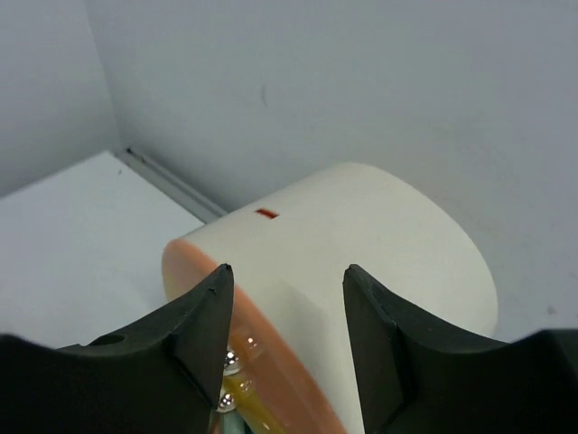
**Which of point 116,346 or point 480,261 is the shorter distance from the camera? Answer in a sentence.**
Point 116,346 is nearer the lens.

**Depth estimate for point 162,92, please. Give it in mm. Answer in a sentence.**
The depth is 562 mm.

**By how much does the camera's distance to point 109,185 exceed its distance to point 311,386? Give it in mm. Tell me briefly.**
By about 409 mm.

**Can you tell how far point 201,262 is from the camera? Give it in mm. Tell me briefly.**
Somewhere near 215 mm.

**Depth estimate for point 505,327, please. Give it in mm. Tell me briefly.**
Roughly 394 mm from the viewpoint.

